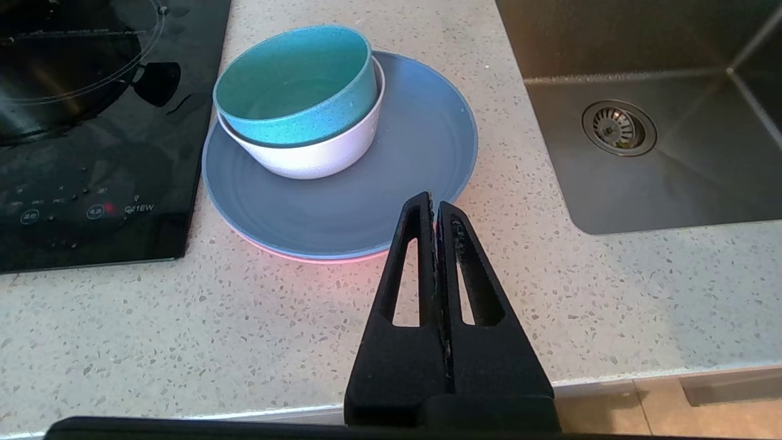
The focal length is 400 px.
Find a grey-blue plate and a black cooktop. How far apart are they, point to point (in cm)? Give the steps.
Grey-blue plate: at (321, 219), depth: about 29.2 cm
Black cooktop: at (110, 62), depth: about 39.1 cm
Gap across the image: about 27.8 cm
Depth gap = 39.1 - 29.2 = 9.9 cm
Straight-line distance = sqrt(gap across the image^2 + depth gap^2) = sqrt(27.8^2 + 9.9^2) = 29.5 cm
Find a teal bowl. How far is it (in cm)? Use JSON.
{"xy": [294, 93], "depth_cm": 33.1}
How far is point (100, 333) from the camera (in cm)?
26.6
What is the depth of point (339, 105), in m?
0.258
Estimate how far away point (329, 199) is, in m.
0.304
